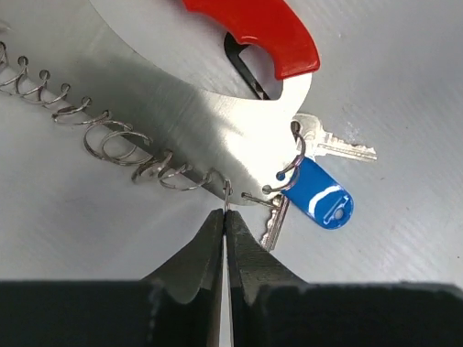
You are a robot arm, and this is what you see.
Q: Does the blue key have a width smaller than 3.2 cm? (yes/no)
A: Yes.
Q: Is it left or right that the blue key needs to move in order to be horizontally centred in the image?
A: left
